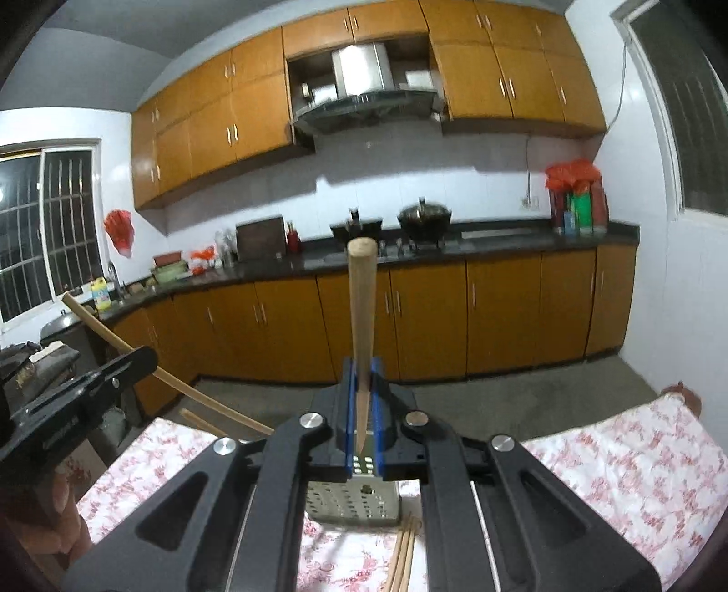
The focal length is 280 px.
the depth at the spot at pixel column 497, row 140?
154.1cm
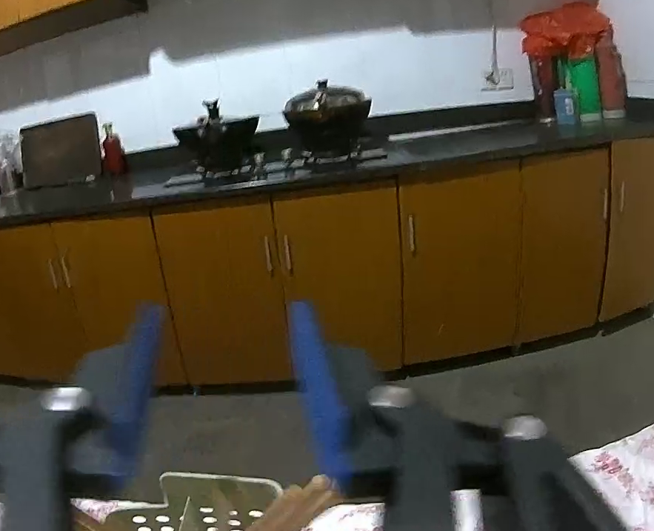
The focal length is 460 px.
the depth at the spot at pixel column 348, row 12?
166.7cm
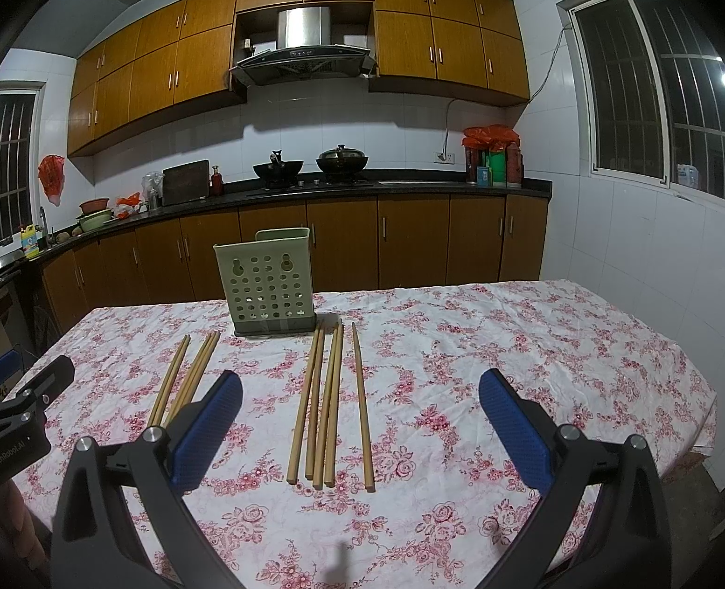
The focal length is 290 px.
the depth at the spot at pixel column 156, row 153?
166.0cm
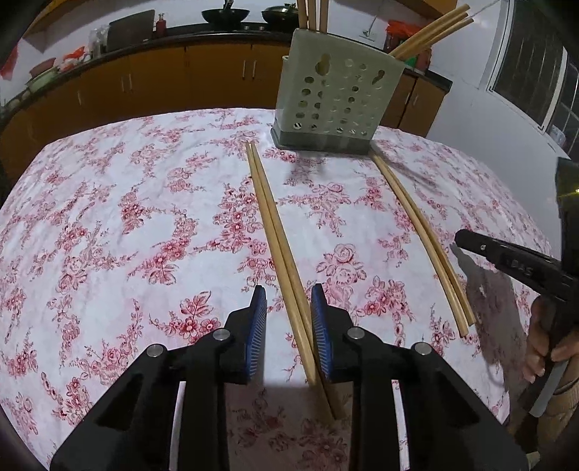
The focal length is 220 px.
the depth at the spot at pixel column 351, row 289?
15.0cm
